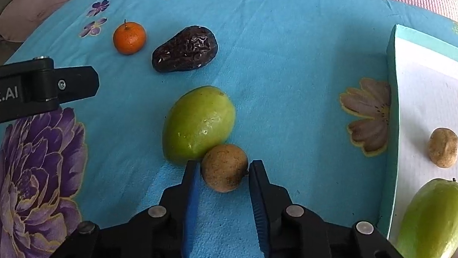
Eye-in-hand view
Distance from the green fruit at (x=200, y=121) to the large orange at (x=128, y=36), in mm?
141 millimeters
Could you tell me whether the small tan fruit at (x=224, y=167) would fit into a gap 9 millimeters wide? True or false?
False
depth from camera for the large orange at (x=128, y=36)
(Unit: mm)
211 millimeters
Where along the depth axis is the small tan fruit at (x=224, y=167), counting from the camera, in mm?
114 millimeters
